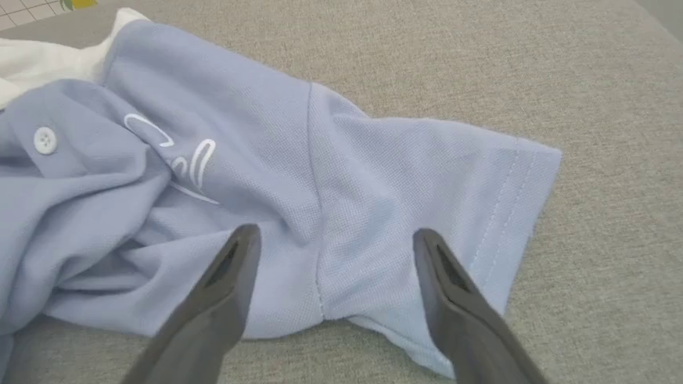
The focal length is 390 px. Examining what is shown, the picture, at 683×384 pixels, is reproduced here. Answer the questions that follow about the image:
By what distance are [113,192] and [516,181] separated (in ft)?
0.564

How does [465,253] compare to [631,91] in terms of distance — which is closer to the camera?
[465,253]

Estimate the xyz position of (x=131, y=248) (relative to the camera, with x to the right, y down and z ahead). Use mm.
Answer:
(-93, 25, 166)

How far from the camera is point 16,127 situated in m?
0.174

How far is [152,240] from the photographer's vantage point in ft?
0.549

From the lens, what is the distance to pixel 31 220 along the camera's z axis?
14.5cm

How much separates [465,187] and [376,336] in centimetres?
7.0

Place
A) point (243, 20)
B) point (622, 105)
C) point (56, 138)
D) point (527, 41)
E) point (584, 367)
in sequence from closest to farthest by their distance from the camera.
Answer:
point (584, 367), point (56, 138), point (622, 105), point (527, 41), point (243, 20)

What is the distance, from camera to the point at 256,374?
14.5 centimetres

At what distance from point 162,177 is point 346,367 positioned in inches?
4.55

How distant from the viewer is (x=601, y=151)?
0.199 m

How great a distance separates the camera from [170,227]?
0.166 metres

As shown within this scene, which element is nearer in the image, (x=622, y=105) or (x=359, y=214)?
(x=359, y=214)

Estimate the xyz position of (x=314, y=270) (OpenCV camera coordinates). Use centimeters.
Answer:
(-1.0, 3.1, 15.2)

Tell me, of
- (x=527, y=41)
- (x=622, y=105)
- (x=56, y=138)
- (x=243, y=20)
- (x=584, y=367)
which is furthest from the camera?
(x=243, y=20)

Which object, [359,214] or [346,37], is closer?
[359,214]

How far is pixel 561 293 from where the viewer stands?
0.527ft

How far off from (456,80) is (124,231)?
0.192m

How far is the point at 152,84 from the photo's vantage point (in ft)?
0.611

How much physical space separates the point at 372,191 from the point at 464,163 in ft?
0.133

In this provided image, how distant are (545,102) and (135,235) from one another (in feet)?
0.725

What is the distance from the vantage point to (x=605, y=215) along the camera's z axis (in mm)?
179

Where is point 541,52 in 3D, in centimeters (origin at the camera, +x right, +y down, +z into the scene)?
(12.3, -8.6, 24.4)
